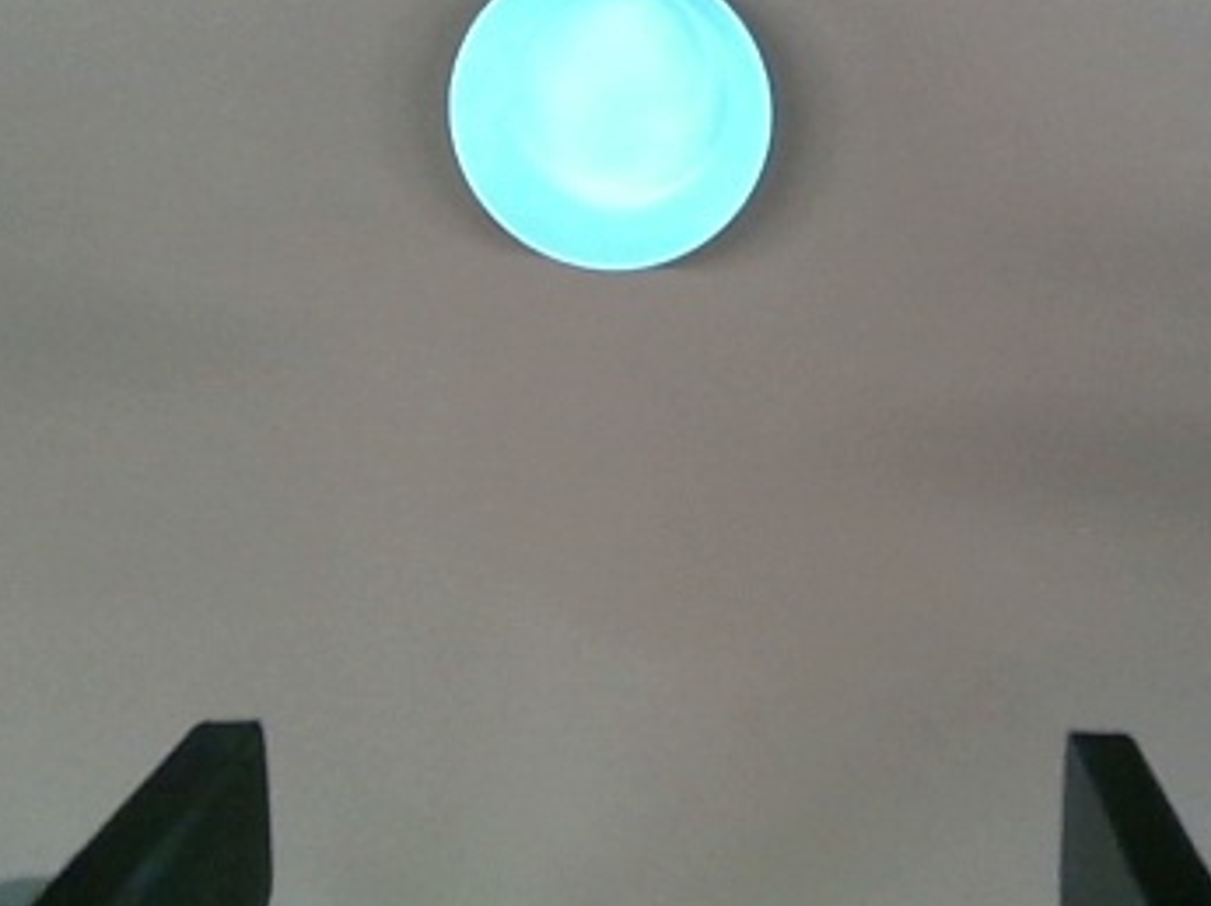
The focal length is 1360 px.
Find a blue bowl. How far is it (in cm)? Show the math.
Position in the image: (607, 89)
Edges: (449, 110), (771, 110)
Size in pixels = 771 - 449 = 322 px
Physical size ≈ 12.2 cm
Distance = focal length * physical size / size in pixels = 1360 * 12.2 / 322 = 51.5 cm
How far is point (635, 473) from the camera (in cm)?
59.0
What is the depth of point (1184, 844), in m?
0.124
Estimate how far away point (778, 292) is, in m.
0.568
